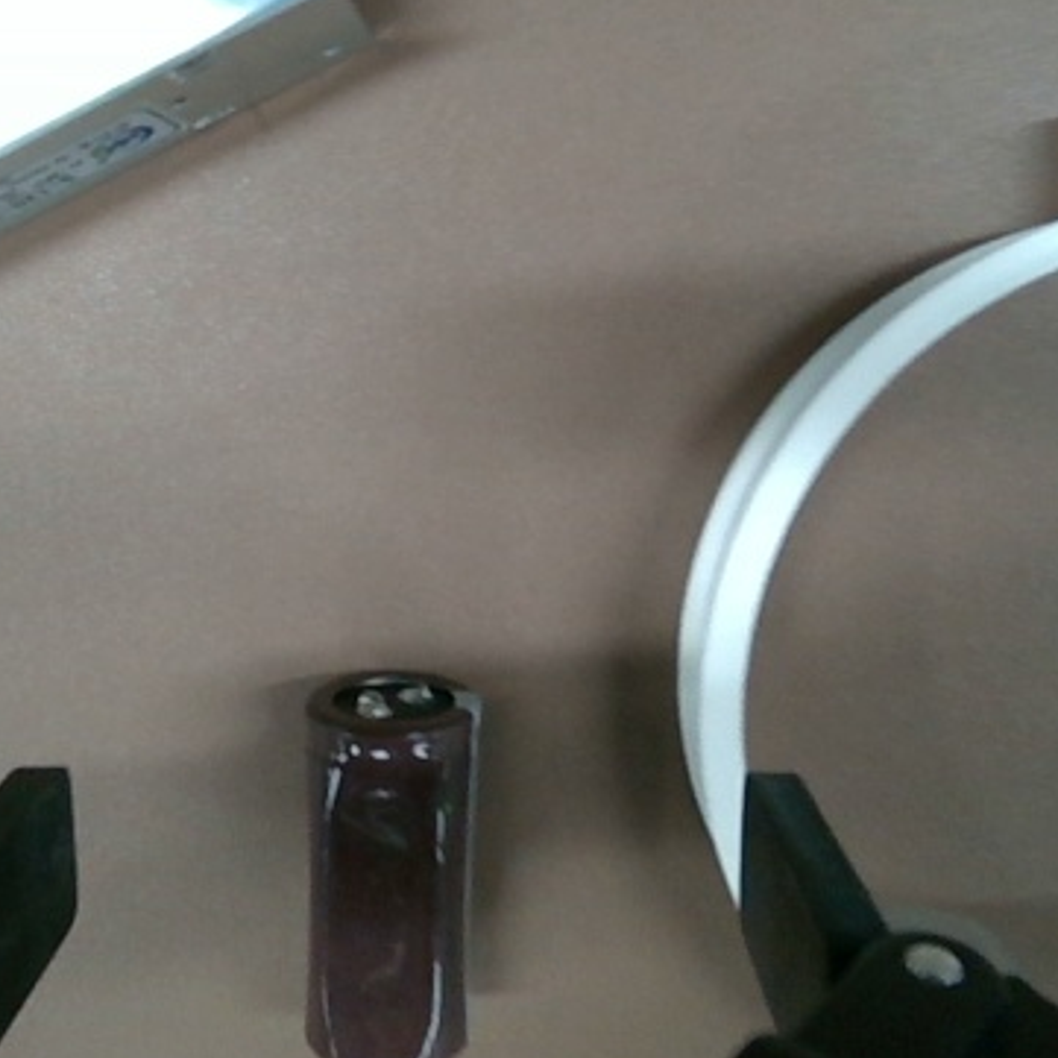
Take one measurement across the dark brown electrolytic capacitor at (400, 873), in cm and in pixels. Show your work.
Actual span ≈ 2.6 cm
Edge pixels: (312, 873), (467, 873)
Span in pixels = 467 - 312 = 155 px
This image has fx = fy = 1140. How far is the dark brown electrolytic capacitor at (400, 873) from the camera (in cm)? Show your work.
Distance = focal length * actual span / span in pixels = 1140 * 2.6 / 155 = 19.1 cm
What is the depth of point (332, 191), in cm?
20.3
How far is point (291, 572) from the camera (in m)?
0.210
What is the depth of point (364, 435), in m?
0.207
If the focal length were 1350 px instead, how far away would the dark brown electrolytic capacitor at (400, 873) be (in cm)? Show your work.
Distance = focal length * actual span / span in pixels = 1350 * 2.6 / 155 = 22.6 cm
